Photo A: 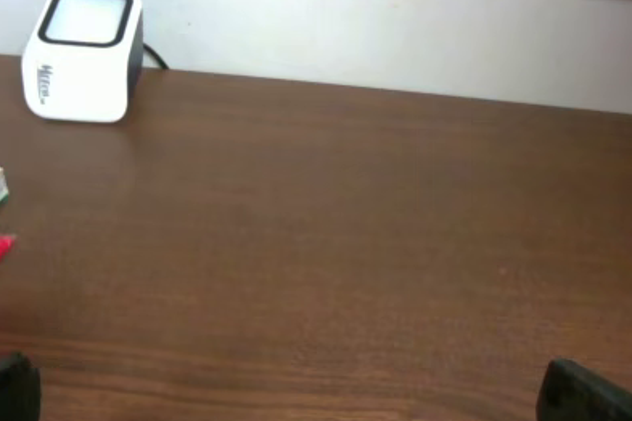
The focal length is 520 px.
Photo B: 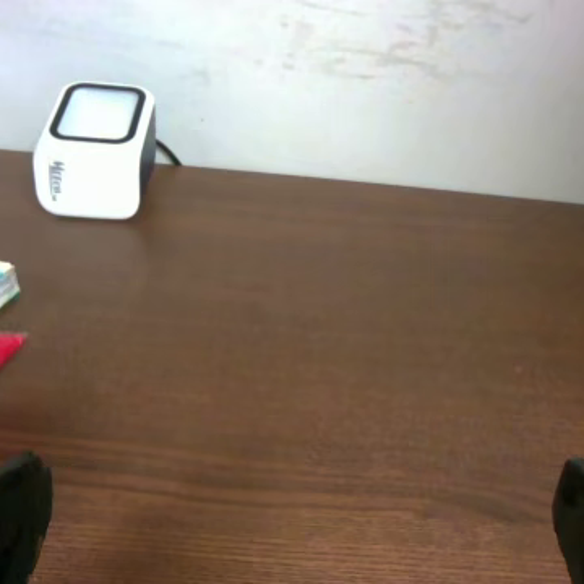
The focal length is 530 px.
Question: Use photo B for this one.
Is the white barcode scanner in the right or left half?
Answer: Left.

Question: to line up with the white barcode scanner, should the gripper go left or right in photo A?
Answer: Left.

